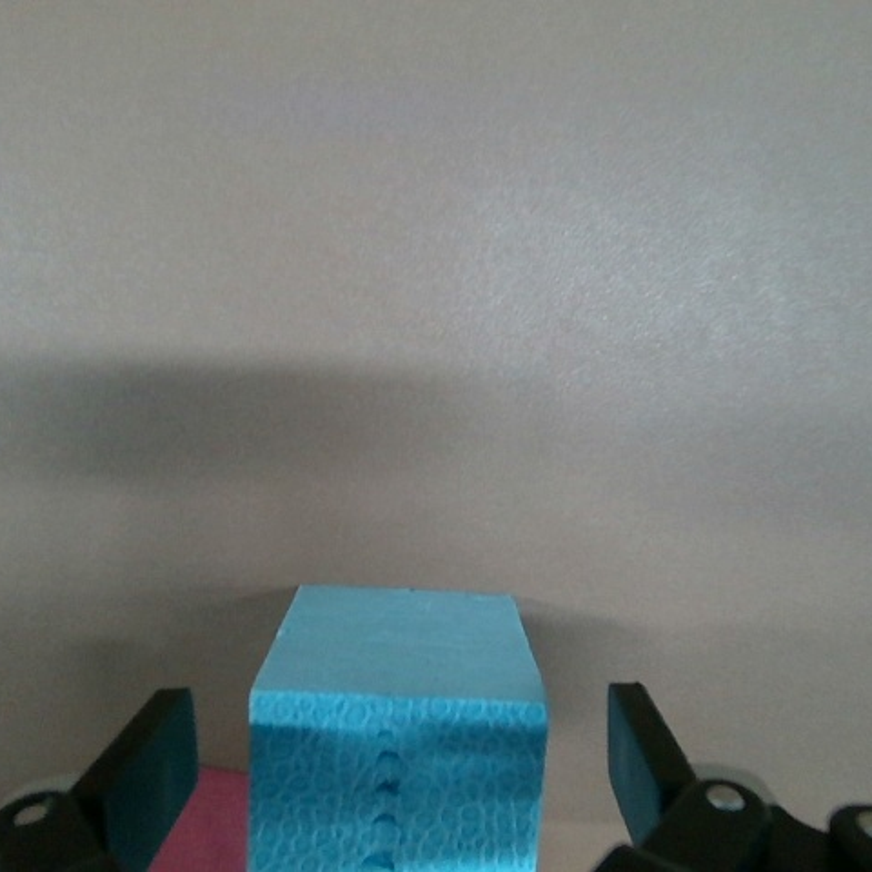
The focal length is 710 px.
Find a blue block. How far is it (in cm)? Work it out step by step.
Location: (398, 700)
Opposite edges: (251, 729), (545, 729)
Size in the image = 545 - 251 = 294 px
Real size ~ 5.7 cm
Depth = focal length * real size / size in the image = 710 * 5.7 / 294 = 13.8 cm
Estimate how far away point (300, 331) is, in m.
0.18
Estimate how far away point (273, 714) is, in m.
0.13
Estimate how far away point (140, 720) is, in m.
0.13
